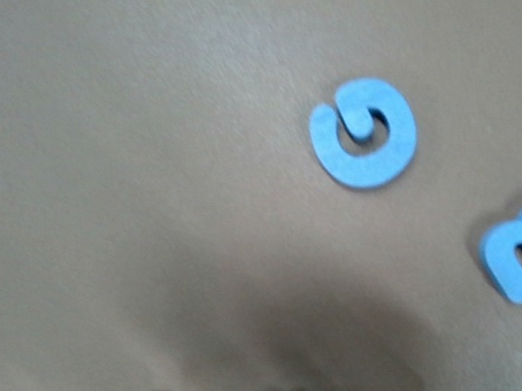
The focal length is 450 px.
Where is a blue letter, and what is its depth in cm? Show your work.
Position in the image: (365, 99)
Edge pixels: (336, 99), (398, 174)
Apparent size = √((398 − 336)² + (174 − 99)²) = 97 px
Actual size ≈ 2.9 cm
Distance = focal length × actual size ÷ apparent size = 450 × 2.9 ÷ 97 = 13.5 cm
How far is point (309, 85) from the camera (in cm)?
14.2
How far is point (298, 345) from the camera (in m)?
0.150
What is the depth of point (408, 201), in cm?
14.4
